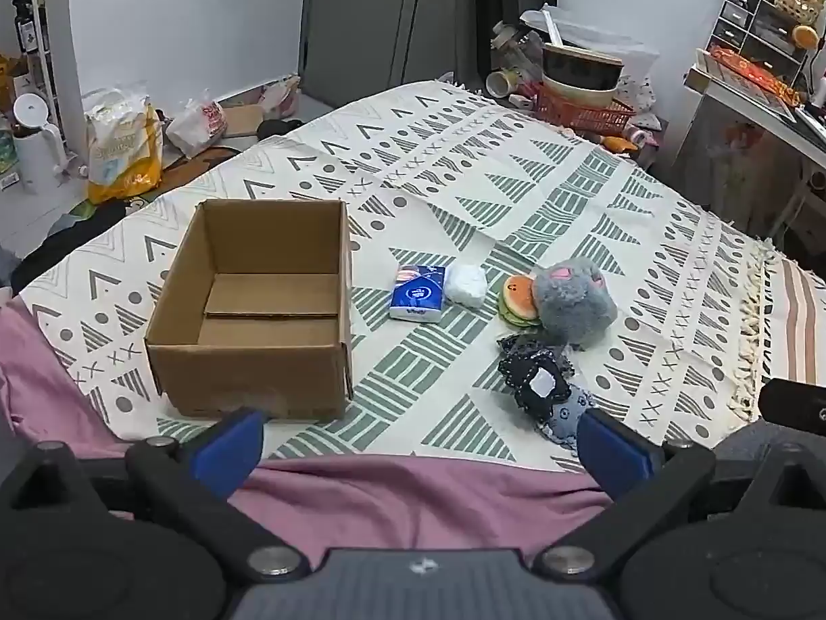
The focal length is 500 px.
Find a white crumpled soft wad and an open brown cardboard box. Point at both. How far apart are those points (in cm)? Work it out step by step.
White crumpled soft wad: pixel (468, 285), depth ≈ 52.2 cm
Open brown cardboard box: pixel (255, 316), depth ≈ 48.7 cm
Offset in the image plane ≈ 21.7 cm
Depth offset = 52.2 - 48.7 = 3.5 cm
Straight-line distance = √(offset in the image plane² + depth offset²) = √(21.7² + 3.5²) = 22.0 cm
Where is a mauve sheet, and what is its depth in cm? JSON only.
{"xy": [414, 491], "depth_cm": 36.9}
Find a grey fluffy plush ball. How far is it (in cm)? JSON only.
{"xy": [576, 302], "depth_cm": 46.9}
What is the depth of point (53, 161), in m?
1.181
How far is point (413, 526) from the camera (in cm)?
36.0
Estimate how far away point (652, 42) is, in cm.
107.0
